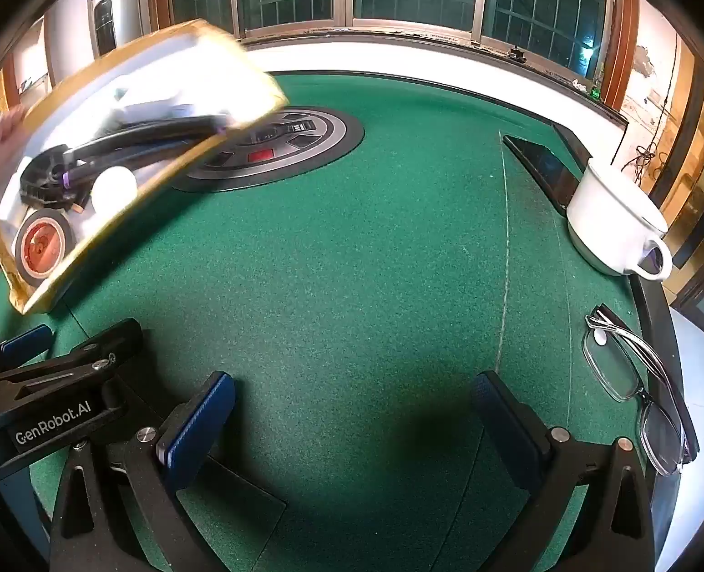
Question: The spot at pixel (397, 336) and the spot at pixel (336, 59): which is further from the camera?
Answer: spot at pixel (336, 59)

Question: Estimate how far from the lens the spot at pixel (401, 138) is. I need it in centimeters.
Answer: 25.7

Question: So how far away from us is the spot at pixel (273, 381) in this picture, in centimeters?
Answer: 11.0

